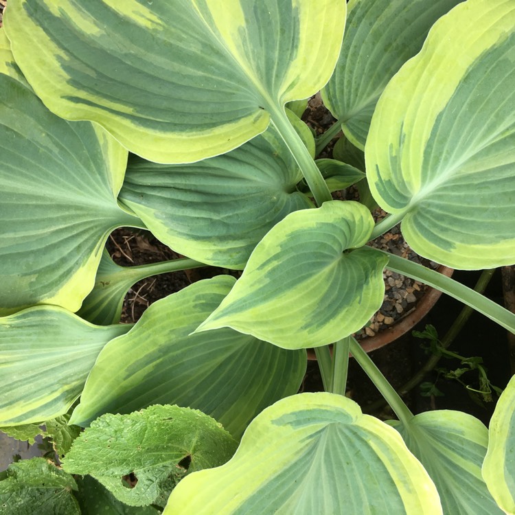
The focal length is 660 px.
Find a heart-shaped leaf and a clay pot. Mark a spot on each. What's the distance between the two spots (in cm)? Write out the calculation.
Heart-shaped leaf: pixel (190, 364), depth ≈ 56.9 cm
Clay pot: pixel (402, 321), depth ≈ 68.8 cm
Difference in the image plane ≈ 21.0 cm
Depth difference = 68.8 − 56.9 = 11.9 cm
Straight-line distance = √(difference in the image plane² + depth difference²) = √(21.0² + 11.9²) = 24.1 cm
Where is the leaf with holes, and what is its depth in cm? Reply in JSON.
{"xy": [149, 452], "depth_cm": 53.0}
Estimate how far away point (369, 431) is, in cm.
49.0
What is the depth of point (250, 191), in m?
0.561
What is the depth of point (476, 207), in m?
0.496
